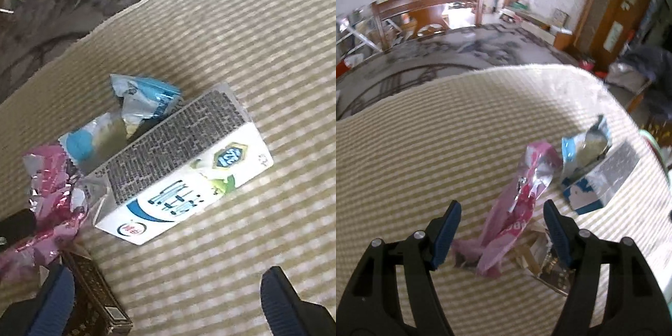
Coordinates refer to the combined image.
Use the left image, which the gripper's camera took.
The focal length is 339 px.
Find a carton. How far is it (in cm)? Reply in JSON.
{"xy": [182, 175], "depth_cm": 18.7}
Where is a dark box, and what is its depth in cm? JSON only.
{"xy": [94, 323], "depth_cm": 21.1}
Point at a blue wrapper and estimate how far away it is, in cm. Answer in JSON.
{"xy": [122, 120], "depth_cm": 21.9}
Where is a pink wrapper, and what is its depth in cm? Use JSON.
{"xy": [50, 213], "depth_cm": 24.4}
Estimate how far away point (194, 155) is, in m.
0.181
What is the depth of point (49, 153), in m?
0.232
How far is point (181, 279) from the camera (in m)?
0.215
